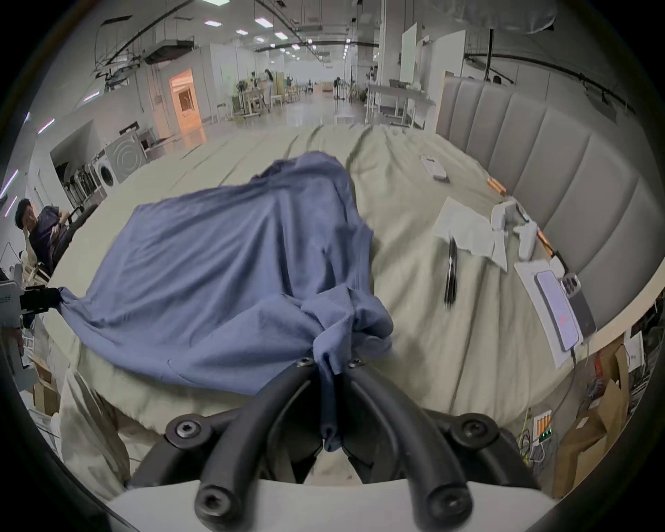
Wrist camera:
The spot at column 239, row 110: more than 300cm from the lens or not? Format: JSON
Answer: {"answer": true}
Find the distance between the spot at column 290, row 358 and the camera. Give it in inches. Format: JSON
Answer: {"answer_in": 5.2}
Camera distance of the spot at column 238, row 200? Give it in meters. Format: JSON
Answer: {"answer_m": 0.366}
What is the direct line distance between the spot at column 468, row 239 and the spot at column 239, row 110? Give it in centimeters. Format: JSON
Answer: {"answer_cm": 686.3}
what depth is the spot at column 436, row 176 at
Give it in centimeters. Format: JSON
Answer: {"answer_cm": 43.3}
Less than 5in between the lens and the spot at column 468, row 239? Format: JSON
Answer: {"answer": false}
